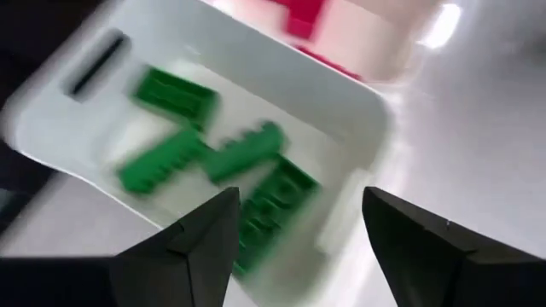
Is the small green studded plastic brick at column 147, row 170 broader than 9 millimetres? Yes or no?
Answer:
Yes
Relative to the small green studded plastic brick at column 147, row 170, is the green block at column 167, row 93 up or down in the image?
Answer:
Up
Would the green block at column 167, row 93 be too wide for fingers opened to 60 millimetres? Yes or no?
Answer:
No
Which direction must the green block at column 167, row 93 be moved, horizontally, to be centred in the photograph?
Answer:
Right
